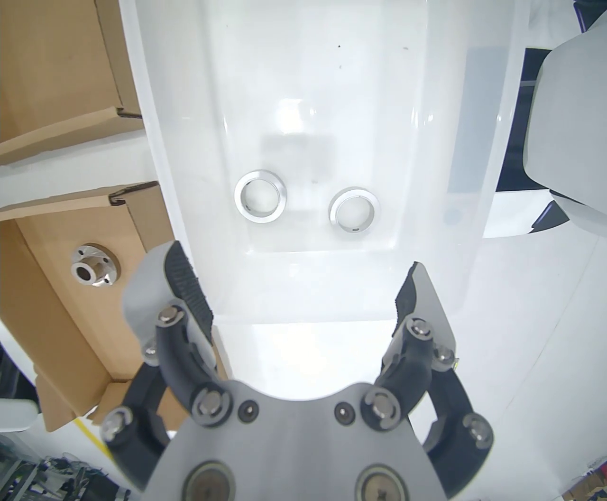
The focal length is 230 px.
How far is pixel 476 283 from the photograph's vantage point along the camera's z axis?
103.0cm

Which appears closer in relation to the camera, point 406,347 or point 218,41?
point 406,347

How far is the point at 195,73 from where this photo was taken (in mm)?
182

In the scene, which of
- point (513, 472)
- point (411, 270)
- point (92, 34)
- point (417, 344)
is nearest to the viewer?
point (417, 344)

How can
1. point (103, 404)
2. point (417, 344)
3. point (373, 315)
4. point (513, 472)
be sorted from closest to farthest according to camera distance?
point (417, 344)
point (373, 315)
point (103, 404)
point (513, 472)

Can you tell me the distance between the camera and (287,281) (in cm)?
26.8

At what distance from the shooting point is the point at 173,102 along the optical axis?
0.19 m

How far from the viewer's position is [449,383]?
0.244 ft

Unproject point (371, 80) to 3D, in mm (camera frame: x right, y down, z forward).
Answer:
(62, -143, 181)

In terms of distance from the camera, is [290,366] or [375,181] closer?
[375,181]

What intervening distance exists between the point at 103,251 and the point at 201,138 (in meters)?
0.17

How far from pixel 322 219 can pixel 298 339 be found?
171 mm

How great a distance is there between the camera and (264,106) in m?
0.19

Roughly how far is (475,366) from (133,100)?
6.087ft

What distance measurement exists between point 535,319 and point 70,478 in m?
4.66

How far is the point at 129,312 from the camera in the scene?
7.9 centimetres

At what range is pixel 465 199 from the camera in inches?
8.77

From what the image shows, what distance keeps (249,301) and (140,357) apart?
210mm

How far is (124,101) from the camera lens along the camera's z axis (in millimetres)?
138

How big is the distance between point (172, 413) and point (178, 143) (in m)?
0.36

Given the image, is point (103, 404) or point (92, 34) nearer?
point (92, 34)

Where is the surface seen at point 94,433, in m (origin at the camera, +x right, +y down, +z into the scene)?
(-1.779, 1.580, 1.806)

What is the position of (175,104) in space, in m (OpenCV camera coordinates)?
(-0.107, -0.131, 0.192)
